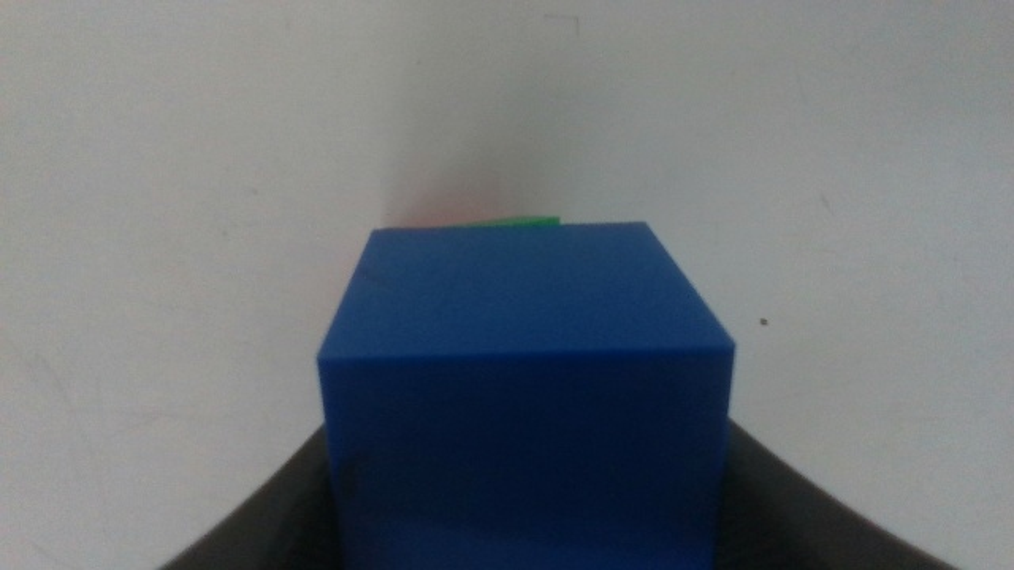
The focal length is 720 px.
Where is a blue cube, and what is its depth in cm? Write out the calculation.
Location: (526, 357)
Endpoints: (324, 396), (728, 396)
Size in pixels = 728 - 324 = 404 px
True size ≈ 5.9 cm
Depth = focal length * true size / size in pixels = 720 * 5.9 / 404 = 10.5 cm
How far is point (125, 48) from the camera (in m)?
0.257
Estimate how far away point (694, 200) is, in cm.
29.7
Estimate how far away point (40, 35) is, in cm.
25.2
